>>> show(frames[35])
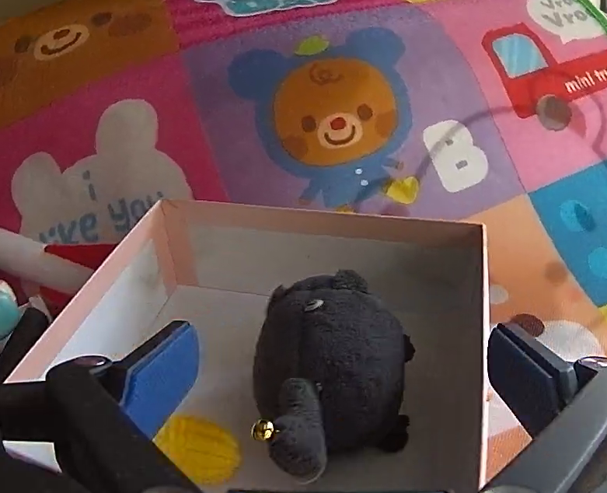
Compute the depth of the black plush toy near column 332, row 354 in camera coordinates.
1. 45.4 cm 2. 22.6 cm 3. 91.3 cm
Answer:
2.
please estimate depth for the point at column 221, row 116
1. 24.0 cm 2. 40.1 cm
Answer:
2.
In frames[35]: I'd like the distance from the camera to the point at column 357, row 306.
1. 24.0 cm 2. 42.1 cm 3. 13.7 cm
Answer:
1.
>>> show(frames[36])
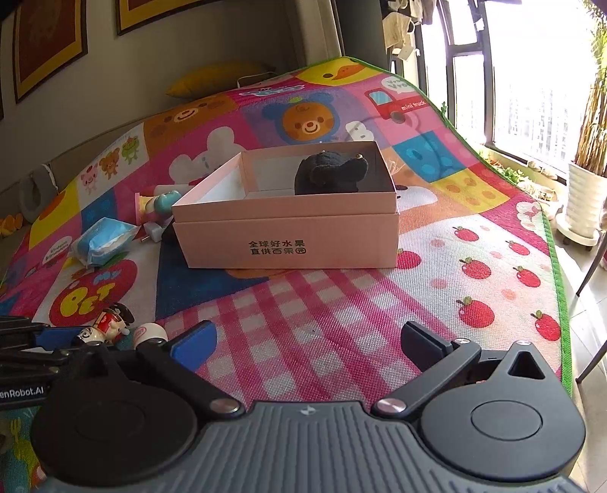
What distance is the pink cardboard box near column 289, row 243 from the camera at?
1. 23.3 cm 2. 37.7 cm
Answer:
1.
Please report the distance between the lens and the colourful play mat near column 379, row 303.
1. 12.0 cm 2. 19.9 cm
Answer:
2.
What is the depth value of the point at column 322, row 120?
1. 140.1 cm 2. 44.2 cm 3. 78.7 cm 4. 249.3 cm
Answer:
2.
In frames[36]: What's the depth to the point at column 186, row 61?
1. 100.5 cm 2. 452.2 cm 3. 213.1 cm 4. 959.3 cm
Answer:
1.
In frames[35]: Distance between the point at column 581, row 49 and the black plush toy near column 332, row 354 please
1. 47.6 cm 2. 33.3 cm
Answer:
2.
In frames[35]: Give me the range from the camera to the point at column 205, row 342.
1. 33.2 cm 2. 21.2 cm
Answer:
1.
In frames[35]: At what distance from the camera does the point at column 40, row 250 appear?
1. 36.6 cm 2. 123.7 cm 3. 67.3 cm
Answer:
1.
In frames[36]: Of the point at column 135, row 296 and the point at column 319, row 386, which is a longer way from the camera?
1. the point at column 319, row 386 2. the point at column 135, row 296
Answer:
2.
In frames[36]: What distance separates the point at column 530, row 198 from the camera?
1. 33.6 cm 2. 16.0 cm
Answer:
1.
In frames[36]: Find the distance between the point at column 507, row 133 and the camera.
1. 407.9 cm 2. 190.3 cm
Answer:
2.
